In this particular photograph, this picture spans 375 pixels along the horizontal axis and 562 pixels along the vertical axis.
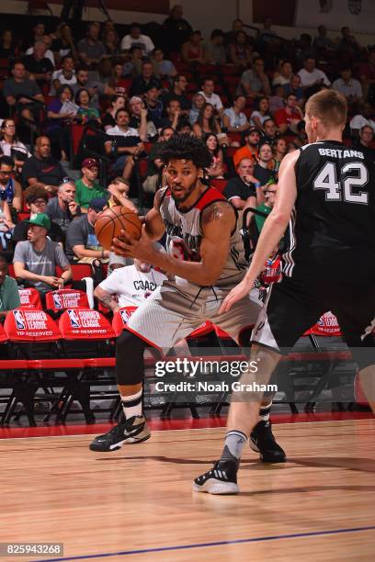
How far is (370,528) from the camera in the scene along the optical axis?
3490 mm

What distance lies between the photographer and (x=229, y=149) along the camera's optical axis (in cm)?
1427

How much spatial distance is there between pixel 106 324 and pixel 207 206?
3.64 meters

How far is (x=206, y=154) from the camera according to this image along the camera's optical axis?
5.08 m

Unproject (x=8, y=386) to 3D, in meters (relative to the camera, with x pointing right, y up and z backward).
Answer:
(-1.45, -0.86, -7.61)

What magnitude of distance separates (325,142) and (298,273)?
637mm

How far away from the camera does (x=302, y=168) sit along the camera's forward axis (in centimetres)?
435

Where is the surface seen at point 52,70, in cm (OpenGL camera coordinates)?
(-207, 324, -1437)

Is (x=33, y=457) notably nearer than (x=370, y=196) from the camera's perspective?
No

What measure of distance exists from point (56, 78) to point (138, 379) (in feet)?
30.9

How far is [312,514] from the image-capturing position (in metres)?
3.79

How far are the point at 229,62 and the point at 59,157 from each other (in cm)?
617

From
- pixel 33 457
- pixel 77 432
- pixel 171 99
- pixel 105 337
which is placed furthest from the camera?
pixel 171 99

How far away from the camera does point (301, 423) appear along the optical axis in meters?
7.49

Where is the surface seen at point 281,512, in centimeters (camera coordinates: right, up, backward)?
(39, -95, -383)

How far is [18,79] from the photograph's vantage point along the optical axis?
13219mm

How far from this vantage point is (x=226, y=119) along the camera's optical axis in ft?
50.0

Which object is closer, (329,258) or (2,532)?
(2,532)

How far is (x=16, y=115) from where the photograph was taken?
42.1ft

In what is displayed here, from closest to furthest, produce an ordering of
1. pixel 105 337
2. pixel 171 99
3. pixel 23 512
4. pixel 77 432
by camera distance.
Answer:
pixel 23 512
pixel 77 432
pixel 105 337
pixel 171 99

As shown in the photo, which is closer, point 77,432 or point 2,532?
point 2,532

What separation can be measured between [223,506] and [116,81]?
37.6ft

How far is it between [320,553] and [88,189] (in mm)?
8766
